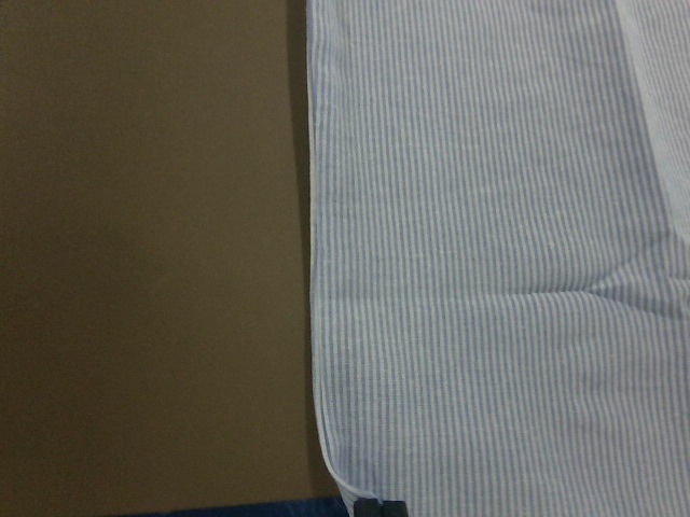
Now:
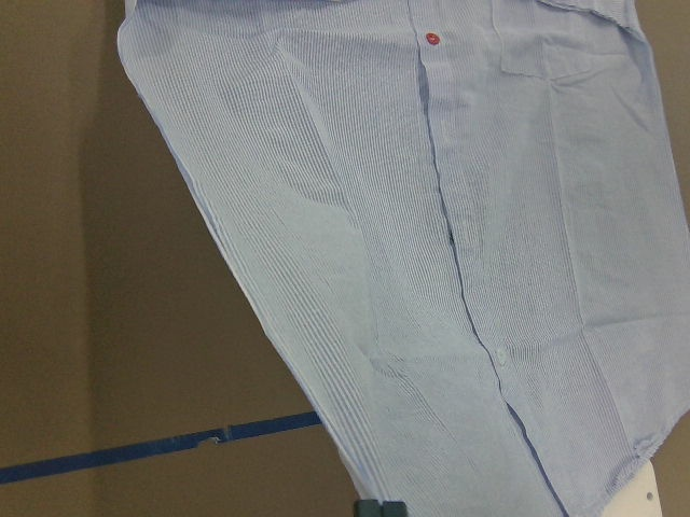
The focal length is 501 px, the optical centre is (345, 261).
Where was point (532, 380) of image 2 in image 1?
out of view
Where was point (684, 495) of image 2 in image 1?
out of view
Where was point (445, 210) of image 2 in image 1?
out of view
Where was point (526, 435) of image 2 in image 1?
out of view
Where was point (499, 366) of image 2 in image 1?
out of view
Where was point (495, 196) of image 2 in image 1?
out of view
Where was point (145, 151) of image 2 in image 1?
out of view
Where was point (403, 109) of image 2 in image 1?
out of view
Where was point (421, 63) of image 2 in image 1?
out of view
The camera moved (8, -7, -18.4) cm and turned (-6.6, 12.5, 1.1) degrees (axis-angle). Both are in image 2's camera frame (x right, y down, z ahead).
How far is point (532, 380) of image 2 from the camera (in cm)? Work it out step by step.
Same point in image 1: out of view, so can't triangulate
Estimated depth ≈ 42.4 cm
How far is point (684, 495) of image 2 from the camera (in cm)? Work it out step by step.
Same point in image 1: out of view, so can't triangulate
Estimated depth ≈ 46.3 cm
